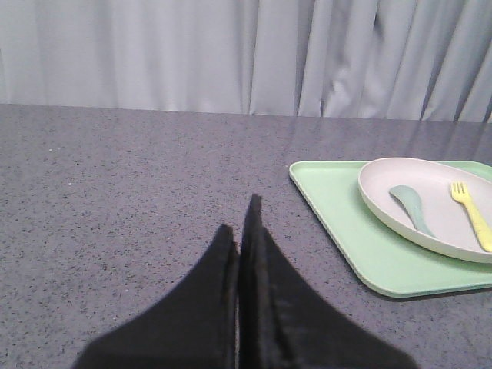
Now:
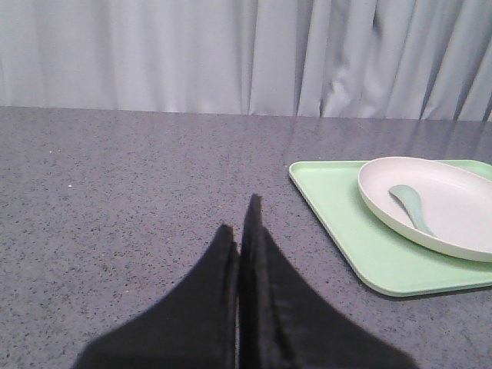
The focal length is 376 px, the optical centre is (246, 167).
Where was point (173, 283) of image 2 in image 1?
[173, 282]
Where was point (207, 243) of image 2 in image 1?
[207, 242]
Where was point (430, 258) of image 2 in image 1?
[430, 259]
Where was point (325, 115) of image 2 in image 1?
[326, 115]
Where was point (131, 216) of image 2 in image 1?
[131, 215]
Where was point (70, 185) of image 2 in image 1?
[70, 183]
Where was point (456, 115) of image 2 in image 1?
[456, 116]
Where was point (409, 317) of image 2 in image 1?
[409, 317]
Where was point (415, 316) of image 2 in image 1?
[415, 317]
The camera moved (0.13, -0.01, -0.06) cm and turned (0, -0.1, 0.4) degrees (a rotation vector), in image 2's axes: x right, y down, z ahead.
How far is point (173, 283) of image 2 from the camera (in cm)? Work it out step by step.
Same point in image 1: (173, 282)
Lens distortion: small
With the camera's turn undone = (173, 282) rotated by (0, 0.1, -0.4) degrees = (174, 282)
Shift in x = 174 − 173 = 1 px, too small to triangulate
Estimated depth ≈ 35.2 cm
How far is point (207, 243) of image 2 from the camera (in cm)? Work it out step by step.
Same point in image 1: (207, 242)
Lens distortion: small
With the camera's turn undone = (207, 242) rotated by (0, 0.1, -0.4) degrees = (208, 242)
Shift in x = 208 − 207 = 1 px, too small to triangulate
Estimated depth ≈ 40.8 cm
